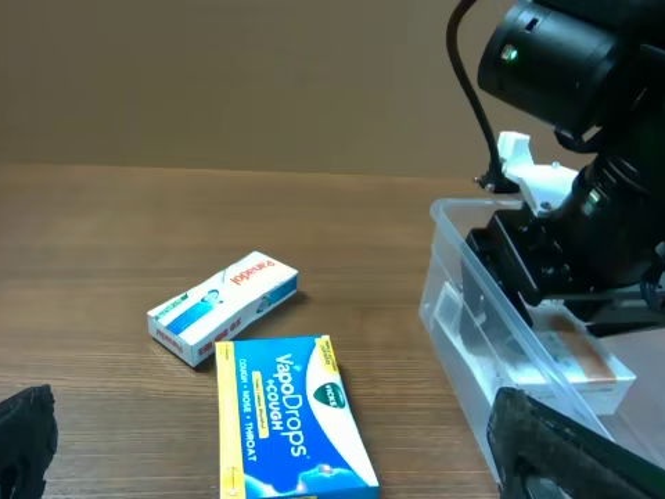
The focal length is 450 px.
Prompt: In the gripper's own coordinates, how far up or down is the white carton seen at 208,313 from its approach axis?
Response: down 4.5in

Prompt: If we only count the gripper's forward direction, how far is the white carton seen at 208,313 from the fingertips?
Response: 8.0in

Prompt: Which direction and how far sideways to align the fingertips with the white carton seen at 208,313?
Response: left 1.9in

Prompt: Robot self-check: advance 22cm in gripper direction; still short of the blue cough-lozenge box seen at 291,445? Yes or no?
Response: no

